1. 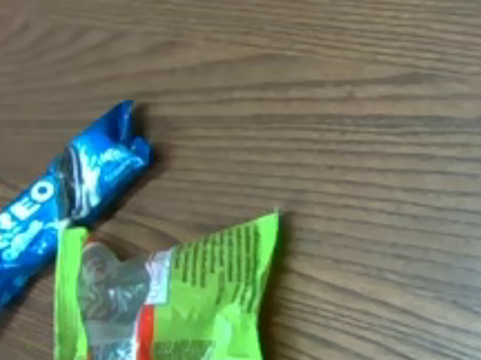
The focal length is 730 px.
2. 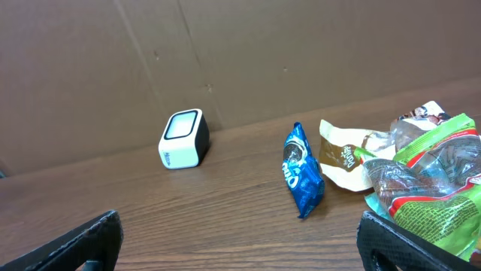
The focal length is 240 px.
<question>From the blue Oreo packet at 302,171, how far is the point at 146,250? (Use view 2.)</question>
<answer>25.2 cm.</answer>
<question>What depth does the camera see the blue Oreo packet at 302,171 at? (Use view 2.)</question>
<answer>34.3 cm.</answer>
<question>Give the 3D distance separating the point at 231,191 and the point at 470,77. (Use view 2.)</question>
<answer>57.6 cm.</answer>
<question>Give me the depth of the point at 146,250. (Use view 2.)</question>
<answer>35.0 cm.</answer>
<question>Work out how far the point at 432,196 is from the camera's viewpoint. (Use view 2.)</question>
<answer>22.6 cm.</answer>
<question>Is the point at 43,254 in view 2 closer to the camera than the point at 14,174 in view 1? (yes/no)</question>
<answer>Yes.</answer>
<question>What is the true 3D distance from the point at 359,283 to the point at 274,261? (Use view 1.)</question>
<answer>5.6 cm.</answer>
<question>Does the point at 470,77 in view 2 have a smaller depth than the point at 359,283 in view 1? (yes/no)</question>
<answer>No.</answer>
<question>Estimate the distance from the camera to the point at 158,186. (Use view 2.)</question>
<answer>49.6 cm.</answer>
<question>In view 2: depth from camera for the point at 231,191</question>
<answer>41.6 cm.</answer>
